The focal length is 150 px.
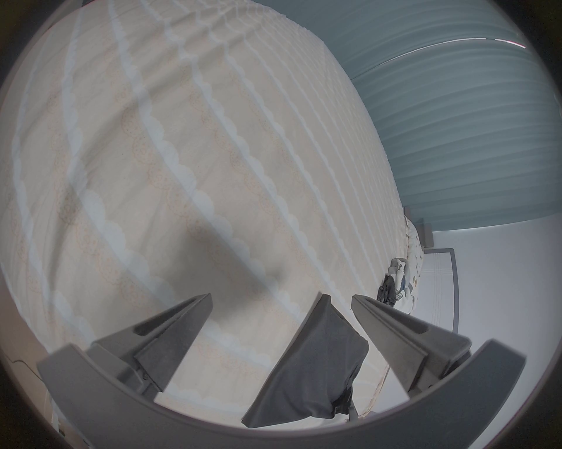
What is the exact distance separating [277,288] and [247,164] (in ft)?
0.485

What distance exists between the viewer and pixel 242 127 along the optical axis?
6.35 inches

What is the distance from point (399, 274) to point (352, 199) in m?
0.422

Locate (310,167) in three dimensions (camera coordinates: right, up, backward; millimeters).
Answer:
(49, 94, -239)

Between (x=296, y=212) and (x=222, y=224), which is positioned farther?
(x=296, y=212)

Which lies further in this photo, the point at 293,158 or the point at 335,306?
the point at 335,306

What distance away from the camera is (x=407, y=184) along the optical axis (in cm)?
116.6

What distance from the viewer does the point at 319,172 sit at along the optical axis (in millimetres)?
255

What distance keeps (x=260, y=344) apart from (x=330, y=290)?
15.1 cm

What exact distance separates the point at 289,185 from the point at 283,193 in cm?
1.7

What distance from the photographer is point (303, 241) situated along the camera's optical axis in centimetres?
21.0

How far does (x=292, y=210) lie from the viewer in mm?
203

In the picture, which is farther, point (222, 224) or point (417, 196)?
point (417, 196)

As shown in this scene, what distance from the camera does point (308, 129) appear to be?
0.251 m

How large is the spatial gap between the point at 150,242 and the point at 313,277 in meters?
0.205

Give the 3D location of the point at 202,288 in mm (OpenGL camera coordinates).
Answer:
(-68, -56, -119)

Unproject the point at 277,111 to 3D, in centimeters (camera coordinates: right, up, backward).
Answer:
(-0.5, 17.6, -20.3)

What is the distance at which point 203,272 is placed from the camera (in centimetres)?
12.2

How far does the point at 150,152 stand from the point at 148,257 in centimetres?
8.6

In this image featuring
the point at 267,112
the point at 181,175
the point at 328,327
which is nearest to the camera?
the point at 181,175

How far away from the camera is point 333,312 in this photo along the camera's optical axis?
23.1 centimetres

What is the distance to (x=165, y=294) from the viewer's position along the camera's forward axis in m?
0.097

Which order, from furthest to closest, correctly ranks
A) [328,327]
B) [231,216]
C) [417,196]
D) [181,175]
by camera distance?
[417,196]
[328,327]
[231,216]
[181,175]
